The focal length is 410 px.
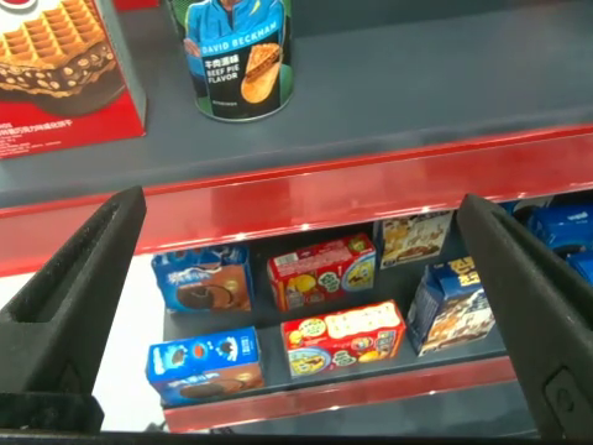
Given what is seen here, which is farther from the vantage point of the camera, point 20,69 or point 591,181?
point 591,181

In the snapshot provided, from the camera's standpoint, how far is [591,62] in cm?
27.5

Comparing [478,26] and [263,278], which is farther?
[263,278]

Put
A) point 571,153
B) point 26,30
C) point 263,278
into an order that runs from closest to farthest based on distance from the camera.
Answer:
point 26,30 < point 571,153 < point 263,278

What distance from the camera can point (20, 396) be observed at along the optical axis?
0.06 metres

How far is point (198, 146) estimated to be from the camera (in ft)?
0.75

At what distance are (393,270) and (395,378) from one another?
0.17 m

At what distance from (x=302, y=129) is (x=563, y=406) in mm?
187

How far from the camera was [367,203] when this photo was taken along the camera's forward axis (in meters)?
0.23

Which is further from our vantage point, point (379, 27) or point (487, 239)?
point (379, 27)

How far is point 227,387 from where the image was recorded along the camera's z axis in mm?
499

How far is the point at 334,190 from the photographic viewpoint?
0.745ft

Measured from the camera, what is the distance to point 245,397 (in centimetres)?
51.4

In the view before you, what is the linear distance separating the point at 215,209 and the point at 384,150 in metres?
0.10

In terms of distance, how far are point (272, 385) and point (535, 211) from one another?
434mm

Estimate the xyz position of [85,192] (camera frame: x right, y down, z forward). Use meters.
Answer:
(-0.116, -0.017, 0.214)

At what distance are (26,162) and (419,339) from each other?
0.49 metres

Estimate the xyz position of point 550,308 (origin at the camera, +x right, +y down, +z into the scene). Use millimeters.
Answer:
(53, 18, 86)

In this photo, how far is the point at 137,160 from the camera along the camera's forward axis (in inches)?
8.77

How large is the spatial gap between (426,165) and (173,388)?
405mm

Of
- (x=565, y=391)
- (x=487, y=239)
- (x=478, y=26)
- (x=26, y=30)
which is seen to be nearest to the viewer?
(x=565, y=391)

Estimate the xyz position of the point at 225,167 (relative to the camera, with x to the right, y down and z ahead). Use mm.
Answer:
(-40, -30, 222)

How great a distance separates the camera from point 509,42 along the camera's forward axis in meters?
0.30
